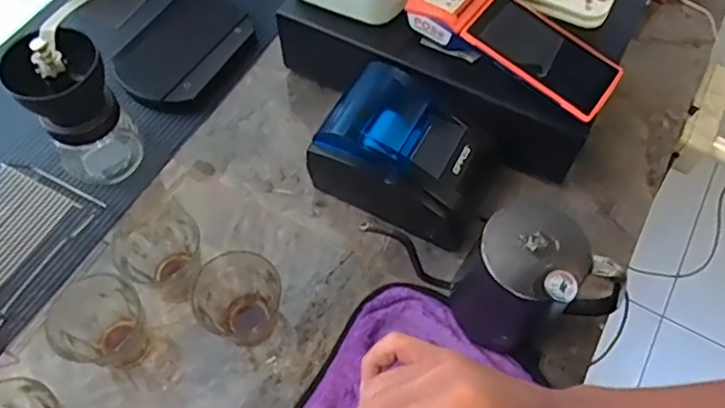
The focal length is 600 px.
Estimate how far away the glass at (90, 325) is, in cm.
55.7
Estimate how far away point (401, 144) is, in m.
0.584
